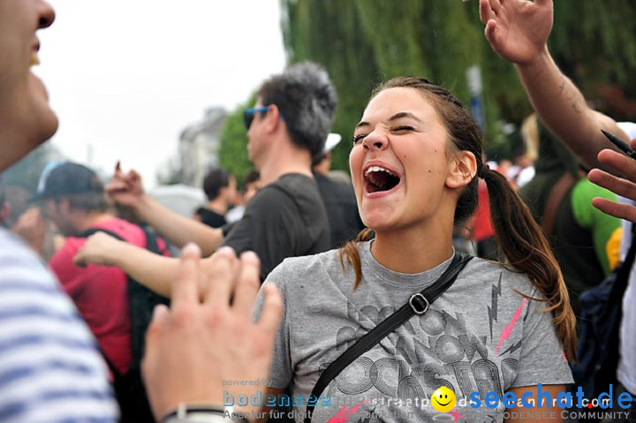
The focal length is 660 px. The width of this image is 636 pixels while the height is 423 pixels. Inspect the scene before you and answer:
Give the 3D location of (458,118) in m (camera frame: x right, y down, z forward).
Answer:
(0.47, -0.31, 2.23)

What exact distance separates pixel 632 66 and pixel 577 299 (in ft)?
34.4

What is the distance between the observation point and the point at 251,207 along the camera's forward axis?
9.05ft

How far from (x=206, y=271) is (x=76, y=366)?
31cm

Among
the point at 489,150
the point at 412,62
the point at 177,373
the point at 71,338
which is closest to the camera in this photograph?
the point at 71,338

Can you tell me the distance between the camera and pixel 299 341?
1.89 m

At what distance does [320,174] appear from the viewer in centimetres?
366

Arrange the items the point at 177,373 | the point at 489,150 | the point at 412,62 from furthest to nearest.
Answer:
the point at 412,62 → the point at 489,150 → the point at 177,373

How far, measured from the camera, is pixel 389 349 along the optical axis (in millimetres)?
1835

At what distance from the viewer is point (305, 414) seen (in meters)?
1.86

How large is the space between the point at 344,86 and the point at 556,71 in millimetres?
10661

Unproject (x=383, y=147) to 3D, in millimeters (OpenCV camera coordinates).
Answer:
(206, -199, 2078)

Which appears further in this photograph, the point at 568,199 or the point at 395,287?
the point at 568,199

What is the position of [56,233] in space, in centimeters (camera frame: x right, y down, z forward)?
(-129, 11, 326)

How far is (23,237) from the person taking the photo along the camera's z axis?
3.27 metres

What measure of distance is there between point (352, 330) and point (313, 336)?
0.11m

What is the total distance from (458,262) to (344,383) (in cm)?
56

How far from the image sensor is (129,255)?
2672 mm

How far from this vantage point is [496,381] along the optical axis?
1.85 m

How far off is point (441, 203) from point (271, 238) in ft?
2.58

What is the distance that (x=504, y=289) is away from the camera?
6.59ft

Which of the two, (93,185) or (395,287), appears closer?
(395,287)

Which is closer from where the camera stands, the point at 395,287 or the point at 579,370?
the point at 395,287
